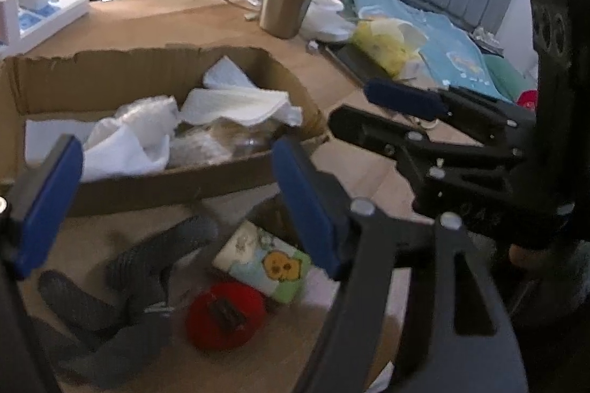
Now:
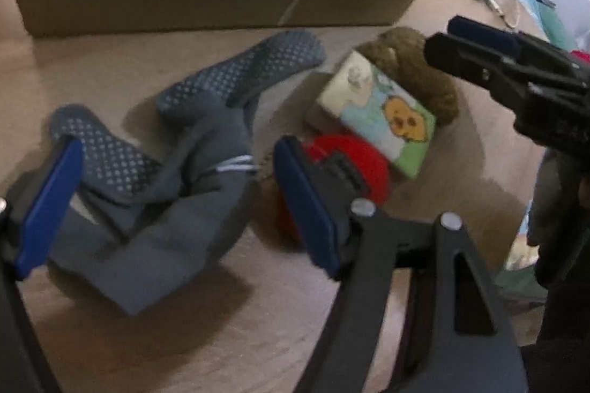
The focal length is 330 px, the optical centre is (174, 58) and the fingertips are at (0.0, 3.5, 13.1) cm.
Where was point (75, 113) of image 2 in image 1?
[53, 275]
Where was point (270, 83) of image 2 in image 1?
[178, 257]
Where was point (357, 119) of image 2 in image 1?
[241, 272]
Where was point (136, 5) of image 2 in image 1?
[87, 206]
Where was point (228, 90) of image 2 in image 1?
[149, 264]
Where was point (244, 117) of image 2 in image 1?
[160, 280]
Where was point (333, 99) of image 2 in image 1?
[223, 261]
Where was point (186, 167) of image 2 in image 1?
[126, 308]
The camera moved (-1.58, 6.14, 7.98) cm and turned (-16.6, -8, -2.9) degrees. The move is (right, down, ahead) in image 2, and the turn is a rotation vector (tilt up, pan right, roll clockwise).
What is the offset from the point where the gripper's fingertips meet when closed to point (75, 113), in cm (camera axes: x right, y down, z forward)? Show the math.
Same point in image 1: (53, 275)
Lens distortion: too large to triangulate
Estimated depth ≈ 13.7 cm
Right of the camera ≈ -4.3 cm
Down from the camera ≈ 2.4 cm
Offset = (right, down, depth) - fingertips = (-4.3, 2.4, 13.7) - (0.0, 3.5, 13.1) = (-4.3, -1.1, 0.6) cm
Is that point where the fingertips would close? maybe
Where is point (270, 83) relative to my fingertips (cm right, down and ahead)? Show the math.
Same point in image 1: (178, 257)
Lens distortion: too large to triangulate
Estimated depth ≈ 13.1 cm
Right of the camera = (x - centre x) * depth / focal length = (270 - 174) * 13.1 / 330 = 3.8 cm
Down from the camera = (y - centre y) * depth / focal length = (83 - 58) * 13.1 / 330 = 1.0 cm
Offset = (right, down, depth) - fingertips = (3.8, 1.0, 13.1) - (0.0, 3.5, 13.1) = (3.8, -2.5, 0.0) cm
Is that point where the fingertips would close? no
